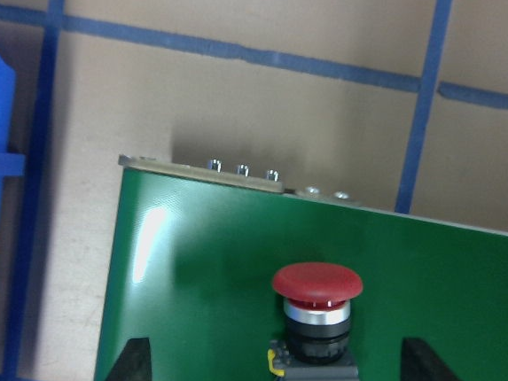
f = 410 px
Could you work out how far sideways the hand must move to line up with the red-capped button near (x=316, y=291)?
0.019 m to the right
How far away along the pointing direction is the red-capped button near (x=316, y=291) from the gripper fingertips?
0.030 m
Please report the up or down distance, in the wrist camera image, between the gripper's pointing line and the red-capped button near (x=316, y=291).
0.012 m up
